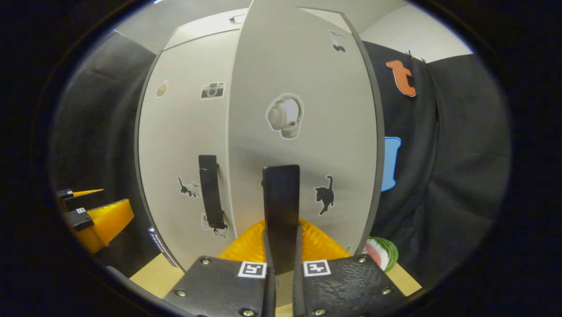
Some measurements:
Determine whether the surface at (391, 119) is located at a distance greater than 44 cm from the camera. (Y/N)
Y
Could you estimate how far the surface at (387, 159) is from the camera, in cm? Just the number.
59.0
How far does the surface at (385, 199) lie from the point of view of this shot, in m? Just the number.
0.626
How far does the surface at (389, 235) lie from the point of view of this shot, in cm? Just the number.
67.3
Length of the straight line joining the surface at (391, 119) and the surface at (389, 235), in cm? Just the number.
79.0
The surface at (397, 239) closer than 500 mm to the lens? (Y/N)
N
